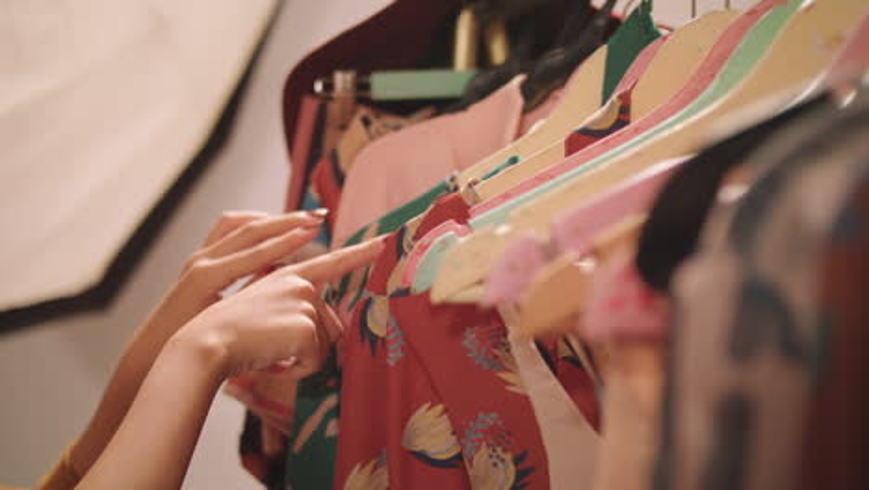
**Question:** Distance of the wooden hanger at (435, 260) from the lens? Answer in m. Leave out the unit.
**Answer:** 0.341

